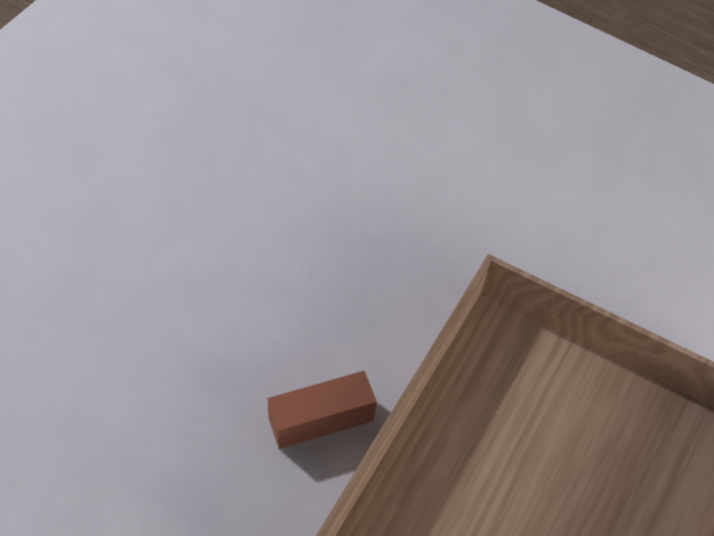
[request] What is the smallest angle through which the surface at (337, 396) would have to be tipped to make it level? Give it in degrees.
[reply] 0
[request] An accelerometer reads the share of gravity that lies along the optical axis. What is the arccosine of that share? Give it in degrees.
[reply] 33
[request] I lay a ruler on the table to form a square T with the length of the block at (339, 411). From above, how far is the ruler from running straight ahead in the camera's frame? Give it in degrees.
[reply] 20
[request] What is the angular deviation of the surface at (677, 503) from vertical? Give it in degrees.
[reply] 90
